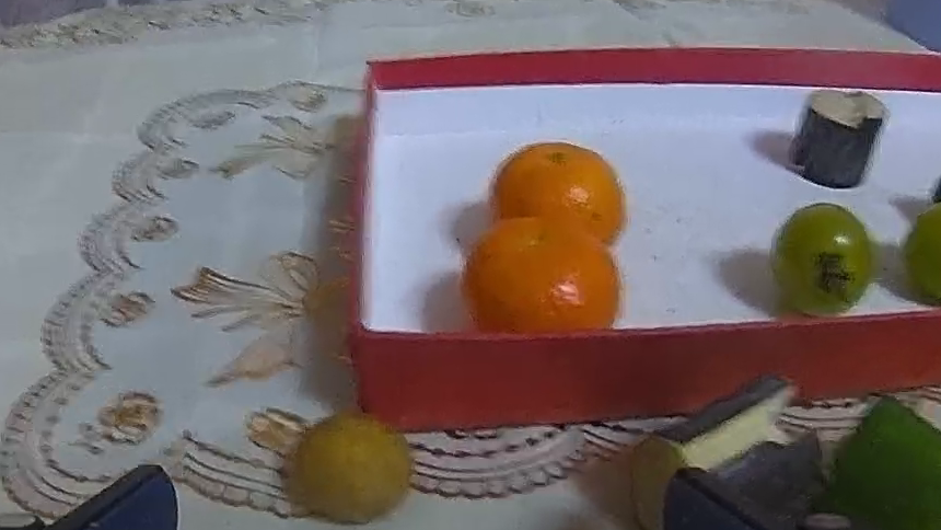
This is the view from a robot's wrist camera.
Input: If this photo were flipped horizontally, which side of the small yellow fruit at (x=349, y=470) would the green fruit at (x=824, y=257) appear on, right or left?
Output: left
Input: Suppose the green fruit at (x=824, y=257) is to be moved into the small yellow fruit at (x=349, y=470)'s column of the photo. Is the needed shift toward the right?
Output: no
Input: With y measured upward from the image's bottom edge, is the y of the small yellow fruit at (x=349, y=470) greater than the y of the green fruit at (x=824, y=257)?
Output: no
Input: Viewing this photo on a small screen that starts at the top and scrolls down, which of the small yellow fruit at (x=349, y=470) or the green fruit at (x=824, y=257) comes into view last?
Output: the small yellow fruit
Input: Assuming grippers parked at each side edge of the image and the closer one picks things up, will the right gripper pick up the red tray at (x=690, y=124)?
Output: yes
